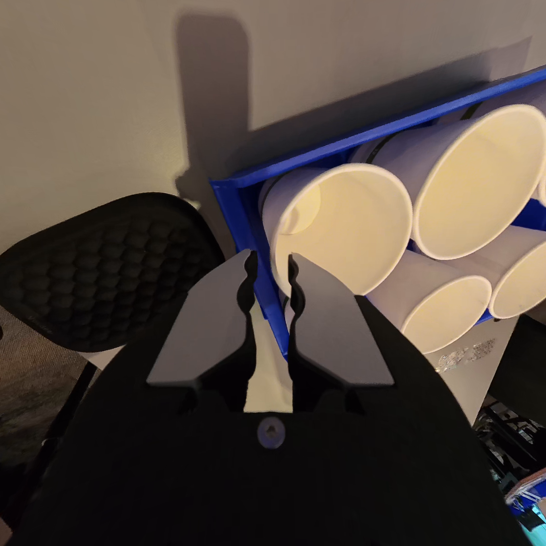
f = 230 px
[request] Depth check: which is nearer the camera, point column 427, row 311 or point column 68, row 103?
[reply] Point column 68, row 103.
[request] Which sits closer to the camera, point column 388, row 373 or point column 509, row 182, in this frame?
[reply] Point column 388, row 373.
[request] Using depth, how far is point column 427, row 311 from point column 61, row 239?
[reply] 12.7in.
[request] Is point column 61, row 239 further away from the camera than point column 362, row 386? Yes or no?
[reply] Yes.
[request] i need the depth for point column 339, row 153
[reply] 8.3in.
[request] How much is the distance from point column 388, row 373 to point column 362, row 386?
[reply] 0.4in.
